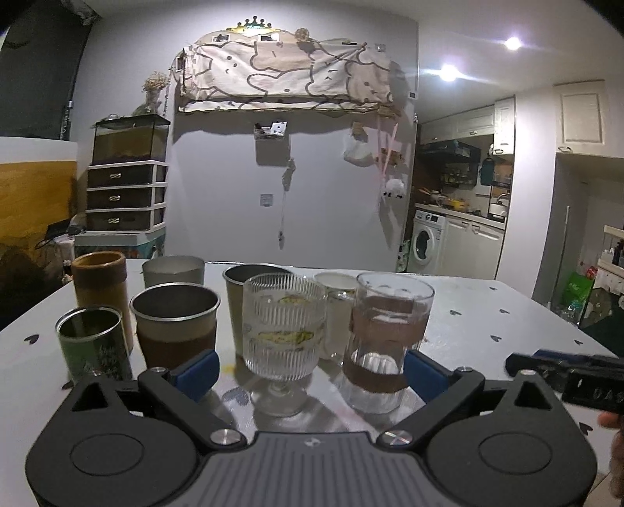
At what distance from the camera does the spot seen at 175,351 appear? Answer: 8.4 inches
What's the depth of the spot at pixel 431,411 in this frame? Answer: 2.7 inches
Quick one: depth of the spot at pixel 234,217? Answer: 48.0 inches
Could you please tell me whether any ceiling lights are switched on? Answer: Yes, there are ceiling lights switched on.
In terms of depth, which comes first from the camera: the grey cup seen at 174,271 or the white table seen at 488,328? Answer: the grey cup
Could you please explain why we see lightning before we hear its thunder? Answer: Light travels much faster through air than sound does.
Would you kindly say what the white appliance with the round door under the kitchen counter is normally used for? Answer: Washing clothes
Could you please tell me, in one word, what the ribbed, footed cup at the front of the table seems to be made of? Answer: Glass
